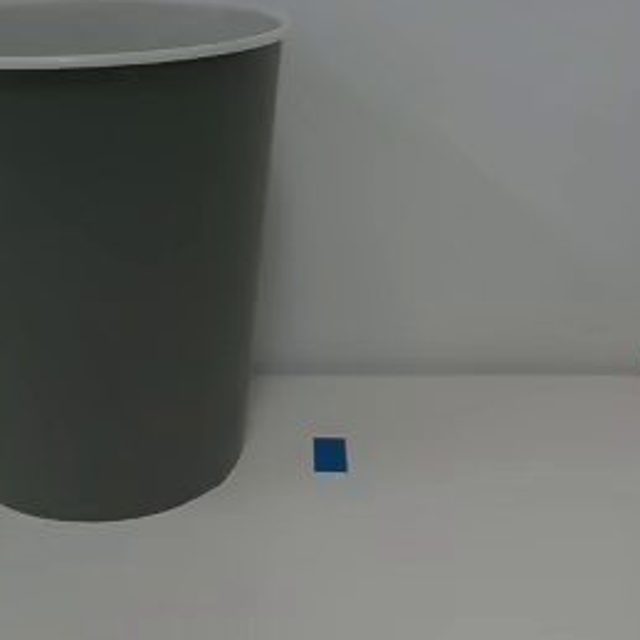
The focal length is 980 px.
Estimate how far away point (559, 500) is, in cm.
50.3
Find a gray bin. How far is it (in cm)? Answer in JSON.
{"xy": [85, 260], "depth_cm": 42.6}
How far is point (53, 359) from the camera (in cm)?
45.6
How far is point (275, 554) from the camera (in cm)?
47.7
